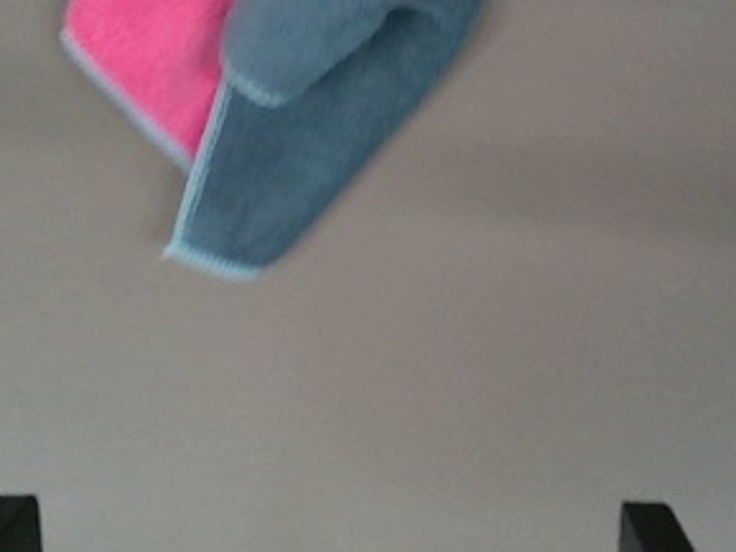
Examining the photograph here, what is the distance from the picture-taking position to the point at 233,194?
0.421 meters

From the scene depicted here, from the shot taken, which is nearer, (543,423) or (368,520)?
(543,423)

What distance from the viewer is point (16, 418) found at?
505 mm

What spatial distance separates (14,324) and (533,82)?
267 millimetres

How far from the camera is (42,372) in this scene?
19.26 inches

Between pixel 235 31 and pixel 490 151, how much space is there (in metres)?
0.121

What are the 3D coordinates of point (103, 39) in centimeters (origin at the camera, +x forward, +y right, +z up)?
(38.5, -10.4, 9.4)

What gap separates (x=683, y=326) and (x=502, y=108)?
0.460 ft

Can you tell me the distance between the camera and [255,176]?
0.417 metres

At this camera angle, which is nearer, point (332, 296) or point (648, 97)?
point (648, 97)

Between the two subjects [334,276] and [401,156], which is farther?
[334,276]

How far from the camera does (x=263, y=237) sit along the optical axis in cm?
43.5

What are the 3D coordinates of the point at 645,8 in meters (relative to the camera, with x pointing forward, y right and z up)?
(0.383, 0.112, 0.107)

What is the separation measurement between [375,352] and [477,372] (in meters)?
0.050

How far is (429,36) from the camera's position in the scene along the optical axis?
0.377 m

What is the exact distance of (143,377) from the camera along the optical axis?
48.8 cm

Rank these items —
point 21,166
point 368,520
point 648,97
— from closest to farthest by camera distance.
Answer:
point 648,97, point 21,166, point 368,520

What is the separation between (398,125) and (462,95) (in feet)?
0.098

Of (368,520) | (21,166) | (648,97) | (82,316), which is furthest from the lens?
(368,520)

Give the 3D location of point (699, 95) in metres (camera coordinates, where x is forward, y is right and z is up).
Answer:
(0.400, 0.138, 0.075)

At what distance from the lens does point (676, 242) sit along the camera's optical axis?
1.431 ft

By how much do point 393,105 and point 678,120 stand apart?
0.121 m

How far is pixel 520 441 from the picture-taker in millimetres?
499
